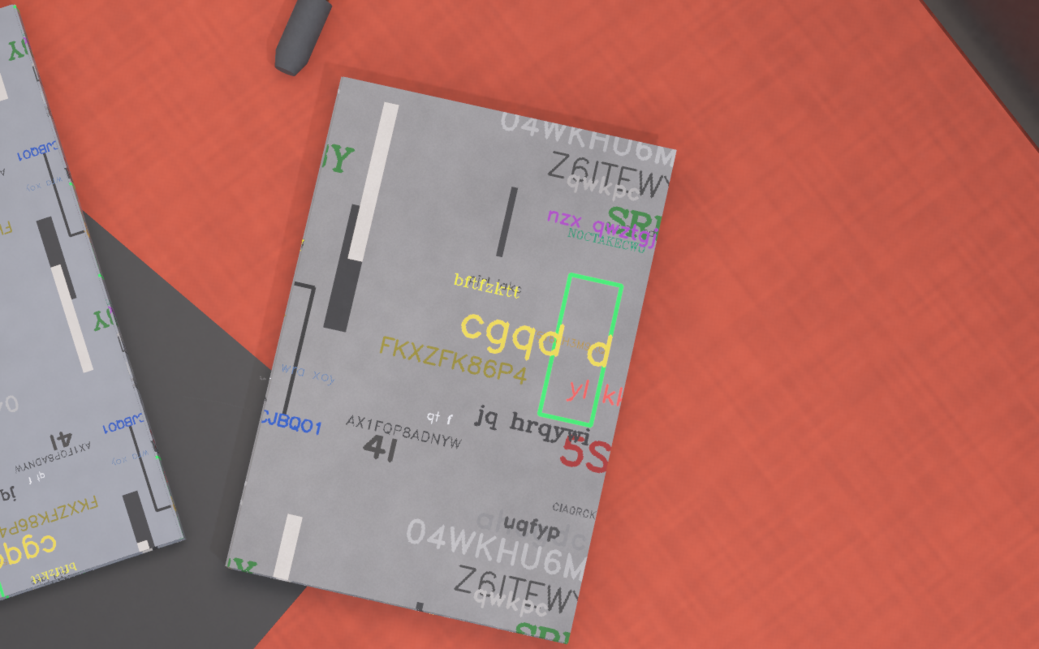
the book near x=452, y=360 z distance from camera ... 1.22m
pixel x=1022, y=294 / pixel x=95, y=387 distance ... 0.40m
pixel x=399, y=595 depth (from camera) ... 1.21m
lens-to-pixel x=820, y=324 distance ... 1.25m
range to pixel x=95, y=387 ... 1.23m
